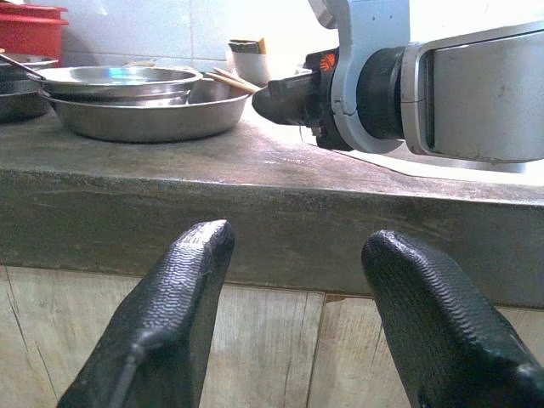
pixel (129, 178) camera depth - 21 centimeters
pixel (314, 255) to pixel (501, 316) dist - 17 centimeters
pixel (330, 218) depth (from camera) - 22 centimeters
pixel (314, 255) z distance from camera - 23 centimeters
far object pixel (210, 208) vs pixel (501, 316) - Pixel (210, 208)
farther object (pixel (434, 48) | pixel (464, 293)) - Pixel (434, 48)
